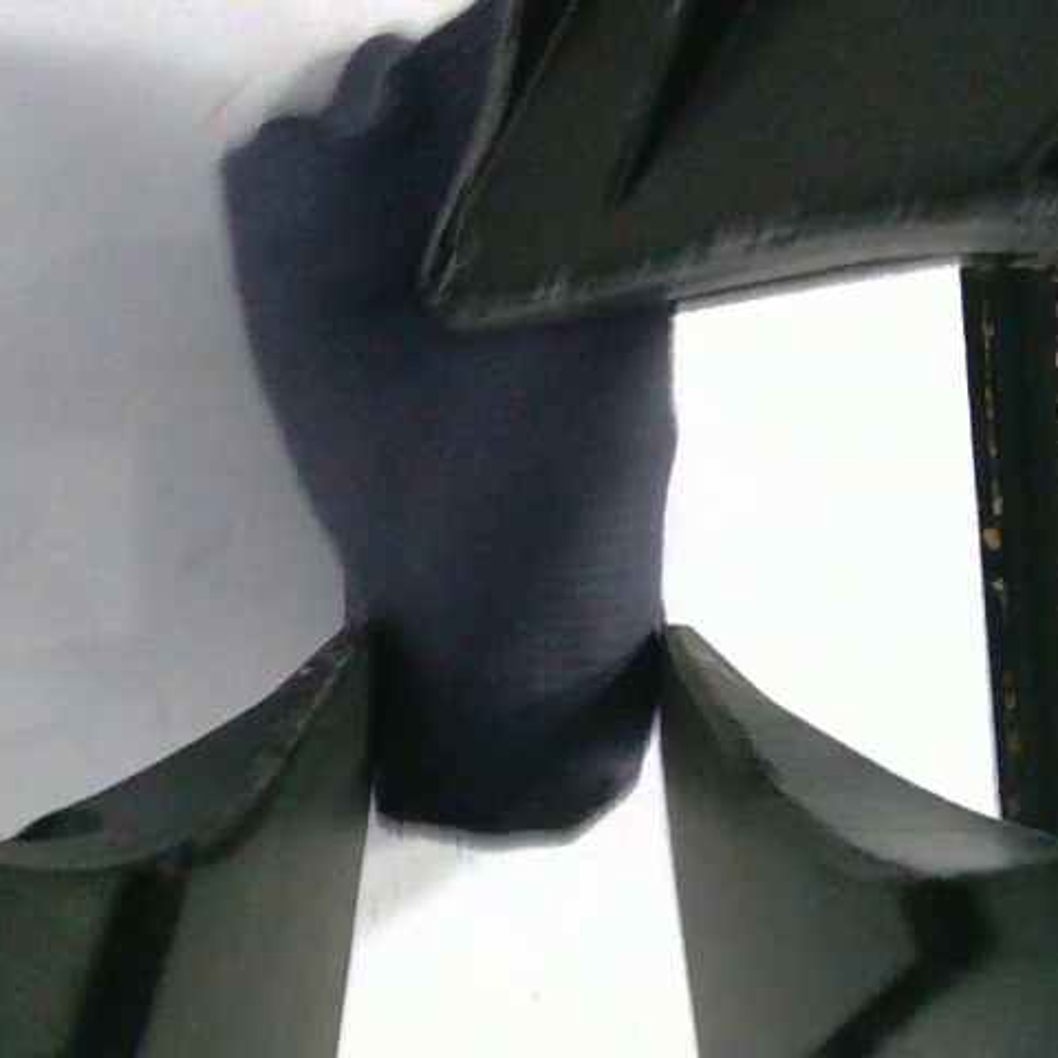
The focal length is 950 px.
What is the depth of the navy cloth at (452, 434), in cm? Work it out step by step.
Actual size: about 5.7 cm
Opposite edges: (303, 476), (671, 375)
Size in pixels = sqrt((671 - 303)^2 + (476 - 375)^2) = 382 px
Depth = focal length * actual size / size in pixels = 950 * 5.7 / 382 = 14.2 cm
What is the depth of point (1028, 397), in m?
0.253
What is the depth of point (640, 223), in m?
0.107
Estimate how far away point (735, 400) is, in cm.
20.0
